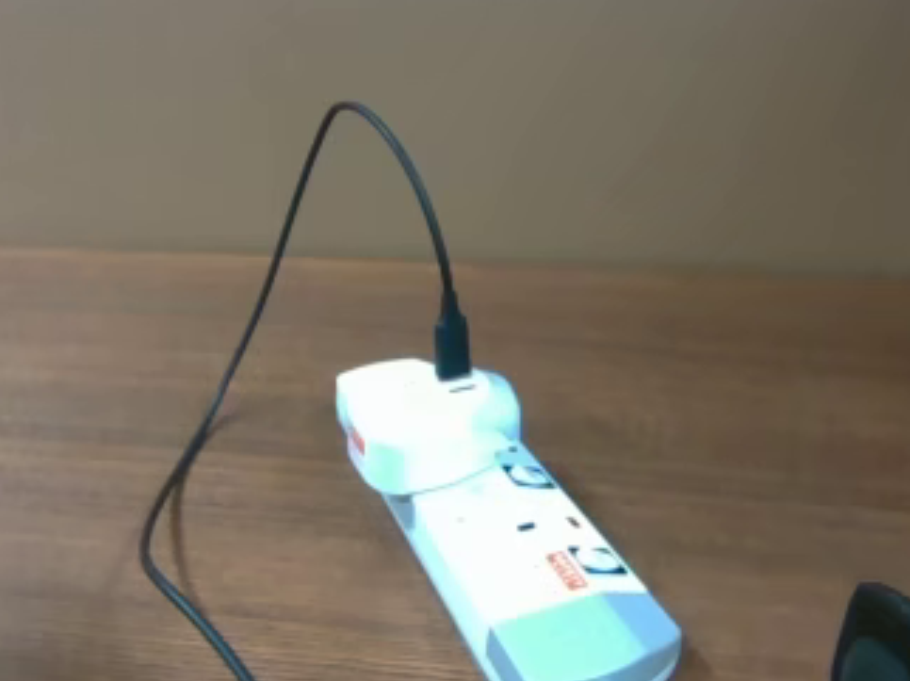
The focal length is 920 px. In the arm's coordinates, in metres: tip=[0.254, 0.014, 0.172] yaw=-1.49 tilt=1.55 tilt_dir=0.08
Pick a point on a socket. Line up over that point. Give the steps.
Socket: pixel (518, 546)
Where the gripper would land: below the picture
Offset right in the picture: about 0.046 m
Offset up in the picture: about 0.197 m
Picture right, in the arm's axes = (cos(yaw), sin(yaw)) = (cos(-1.49), sin(-1.49)) = (0.081, -0.997)
Picture up, in the arm's axes = (-sin(yaw), cos(yaw)) = (0.997, 0.081)
Move = offset right * picture right + offset up * picture up = 0.046 * (0.081, -0.997) + 0.197 * (0.997, 0.081) = (0.200, -0.030) m
New position = tip + move = (0.254, 0.014) + (0.200, -0.030) = (0.454, -0.016) m
Distance to move = sqrt(0.200^2 + (-0.030)^2) = 0.202 m
Already lined up (within 0.02 m)? 0.202 >= 0.02, so no
